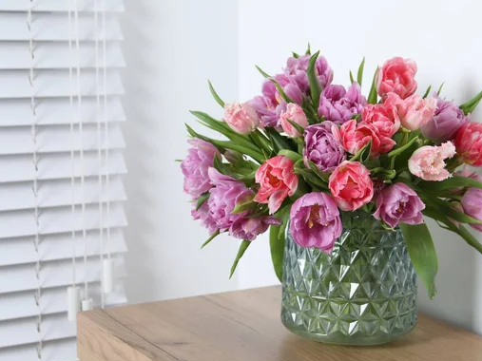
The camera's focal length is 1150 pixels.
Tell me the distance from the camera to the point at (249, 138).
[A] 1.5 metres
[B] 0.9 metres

A

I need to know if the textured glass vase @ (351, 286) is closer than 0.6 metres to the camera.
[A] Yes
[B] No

B

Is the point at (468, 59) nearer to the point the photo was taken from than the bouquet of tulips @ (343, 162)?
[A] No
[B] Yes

A

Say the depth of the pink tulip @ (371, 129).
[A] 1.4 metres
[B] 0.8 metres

A

